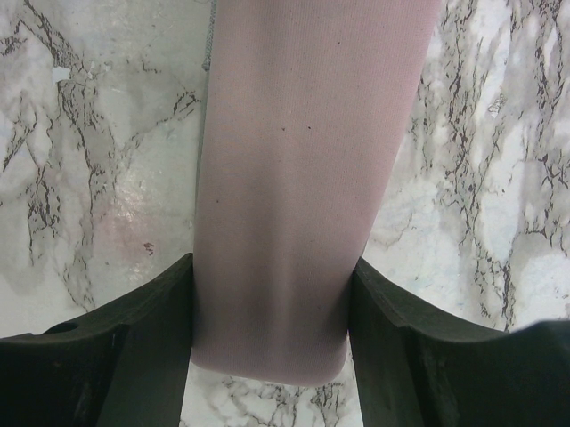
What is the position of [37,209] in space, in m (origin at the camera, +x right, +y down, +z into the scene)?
(-0.112, -0.003, 0.155)

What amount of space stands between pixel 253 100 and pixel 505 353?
9.0cm

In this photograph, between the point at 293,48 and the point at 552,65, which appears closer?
the point at 293,48

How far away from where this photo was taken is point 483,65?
169 millimetres

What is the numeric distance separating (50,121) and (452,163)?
190 mm

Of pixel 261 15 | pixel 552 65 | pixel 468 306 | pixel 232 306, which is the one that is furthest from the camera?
pixel 468 306

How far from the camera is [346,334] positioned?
133mm

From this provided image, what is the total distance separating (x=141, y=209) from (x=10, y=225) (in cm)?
5.7

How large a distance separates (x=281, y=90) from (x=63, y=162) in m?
0.108

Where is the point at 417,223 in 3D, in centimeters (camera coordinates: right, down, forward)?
(6.9, 0.4, 18.5)

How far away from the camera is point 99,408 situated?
0.203 ft

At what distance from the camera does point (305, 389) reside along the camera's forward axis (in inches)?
7.84

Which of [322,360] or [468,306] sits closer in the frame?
[322,360]

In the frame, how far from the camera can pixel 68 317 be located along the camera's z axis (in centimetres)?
16.8

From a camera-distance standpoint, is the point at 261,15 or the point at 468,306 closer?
the point at 261,15

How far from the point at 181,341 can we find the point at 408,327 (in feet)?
0.259

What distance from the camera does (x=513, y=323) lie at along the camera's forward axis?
0.691 feet

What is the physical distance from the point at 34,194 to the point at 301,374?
138 millimetres

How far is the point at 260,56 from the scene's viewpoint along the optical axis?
10.3 cm

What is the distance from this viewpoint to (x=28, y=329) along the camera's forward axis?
0.546ft

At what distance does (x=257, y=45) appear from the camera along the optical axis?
0.335 ft

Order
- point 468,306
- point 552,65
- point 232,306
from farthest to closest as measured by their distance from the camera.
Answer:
point 468,306
point 552,65
point 232,306

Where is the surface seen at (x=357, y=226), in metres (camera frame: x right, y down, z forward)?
(0.024, 0.004, 0.117)
